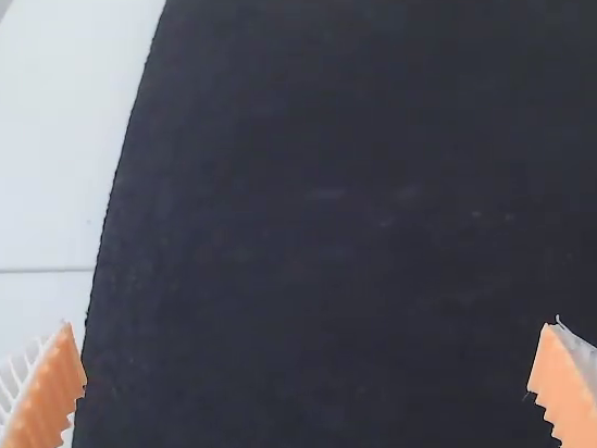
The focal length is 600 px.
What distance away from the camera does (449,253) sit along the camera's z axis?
1.360 ft

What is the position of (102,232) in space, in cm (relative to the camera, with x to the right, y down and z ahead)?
(-15.6, 0.6, 45.6)

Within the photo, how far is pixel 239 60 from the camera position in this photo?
0.543 metres

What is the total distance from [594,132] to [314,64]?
26.0 cm

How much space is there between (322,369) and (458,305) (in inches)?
4.01

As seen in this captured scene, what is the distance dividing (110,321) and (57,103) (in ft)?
0.888

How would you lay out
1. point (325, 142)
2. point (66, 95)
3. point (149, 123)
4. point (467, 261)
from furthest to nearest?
1. point (66, 95)
2. point (149, 123)
3. point (325, 142)
4. point (467, 261)

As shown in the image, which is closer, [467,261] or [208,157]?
[467,261]

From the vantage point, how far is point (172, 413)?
1.222 ft

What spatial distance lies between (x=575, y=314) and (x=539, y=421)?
0.083 meters

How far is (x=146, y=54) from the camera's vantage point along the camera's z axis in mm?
577

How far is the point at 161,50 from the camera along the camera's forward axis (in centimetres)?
56.7

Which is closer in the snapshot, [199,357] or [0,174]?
[199,357]

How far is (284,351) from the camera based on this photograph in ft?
1.276

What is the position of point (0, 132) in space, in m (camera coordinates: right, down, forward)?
(-0.317, -0.100, 0.556)

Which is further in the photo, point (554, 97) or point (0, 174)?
point (0, 174)

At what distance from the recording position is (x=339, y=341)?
38.9 centimetres

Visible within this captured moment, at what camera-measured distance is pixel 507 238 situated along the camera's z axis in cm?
41.6

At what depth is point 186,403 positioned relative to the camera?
14.77 inches

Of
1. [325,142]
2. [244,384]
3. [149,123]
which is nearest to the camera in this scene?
[244,384]

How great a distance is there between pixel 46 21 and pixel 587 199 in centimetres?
63.9

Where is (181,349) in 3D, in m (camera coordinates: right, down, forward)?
(-0.080, 0.085, 0.396)

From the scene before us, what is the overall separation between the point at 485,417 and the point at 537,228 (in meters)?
0.149
